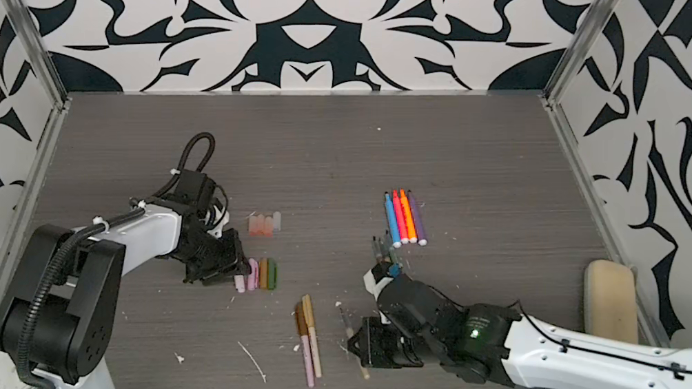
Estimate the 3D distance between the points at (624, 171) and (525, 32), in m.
0.35
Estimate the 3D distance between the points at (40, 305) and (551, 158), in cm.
105.0
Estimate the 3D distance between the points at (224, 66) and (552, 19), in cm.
73.1
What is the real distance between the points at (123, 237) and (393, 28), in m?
0.80
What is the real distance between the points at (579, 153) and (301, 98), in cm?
64.8
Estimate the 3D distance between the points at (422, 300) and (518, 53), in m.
0.79
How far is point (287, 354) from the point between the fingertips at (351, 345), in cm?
11.3
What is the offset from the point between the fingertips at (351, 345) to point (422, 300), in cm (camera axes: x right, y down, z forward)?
6.0, -12.5, -18.7
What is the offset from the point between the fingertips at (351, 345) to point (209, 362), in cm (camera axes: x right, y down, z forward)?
-22.7, 4.2, 3.6
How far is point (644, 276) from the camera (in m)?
0.95
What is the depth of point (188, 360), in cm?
84.9
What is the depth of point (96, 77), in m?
1.23
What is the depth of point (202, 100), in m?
1.27
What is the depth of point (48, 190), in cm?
108.1
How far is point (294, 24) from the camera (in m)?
1.13
